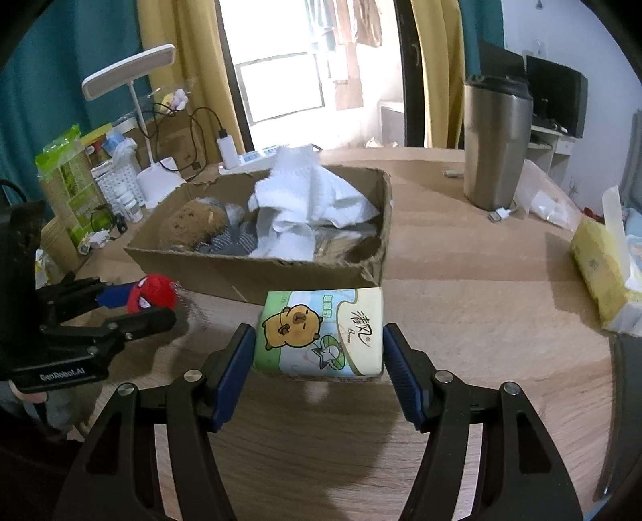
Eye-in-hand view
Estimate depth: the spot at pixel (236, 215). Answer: ~274 mm.
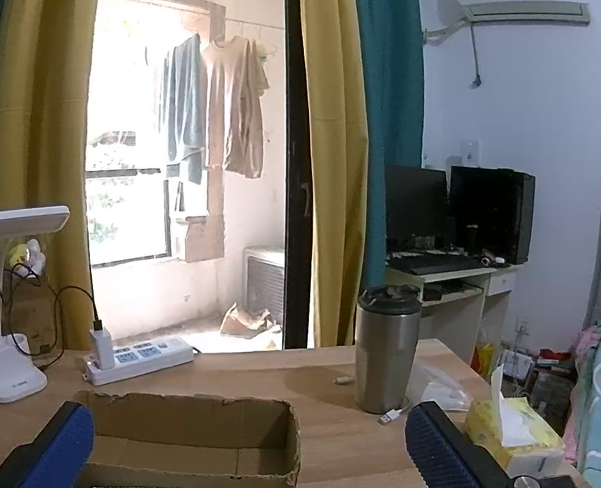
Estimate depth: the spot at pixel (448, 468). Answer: ~79 mm.
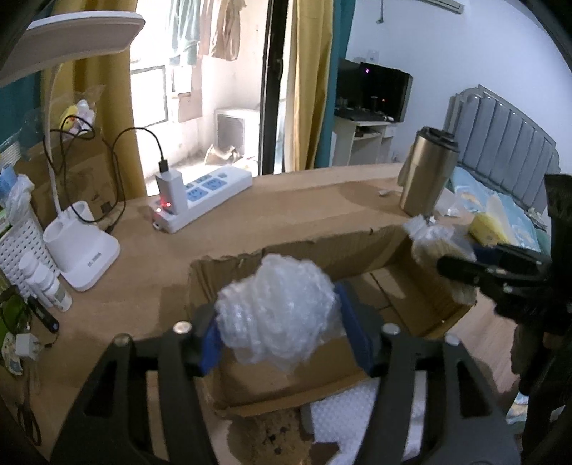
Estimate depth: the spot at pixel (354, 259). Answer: ~235 mm.
